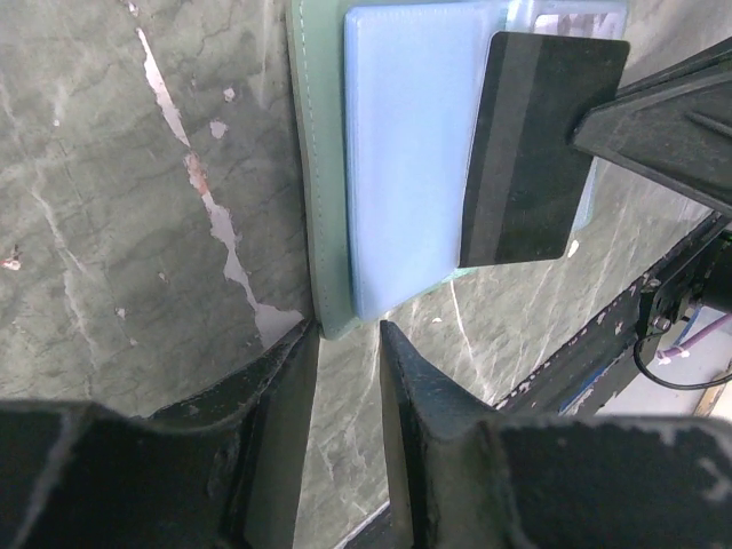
closer one? the point at (x=295, y=475) / the point at (x=546, y=310)
(1) the point at (x=546, y=310)
(2) the point at (x=295, y=475)
-> 2
closer one? the point at (x=458, y=81) / the point at (x=317, y=495)
(1) the point at (x=317, y=495)
(2) the point at (x=458, y=81)
-> 2
closer one? the point at (x=595, y=292) / the point at (x=618, y=71)
(1) the point at (x=595, y=292)
(2) the point at (x=618, y=71)
-> 2
the depth at the point at (x=20, y=217)?
(1) 4 inches
(2) 2 inches
-> 1
What is the distance between the point at (x=546, y=310) and the point at (x=595, y=292), measured point to point in inches? Roughly is fine.
-> 2 inches.
How long would a straight line from the point at (x=317, y=495) to the point at (x=20, y=217) be?
(1) 13 inches
(2) 6 inches
-> 2
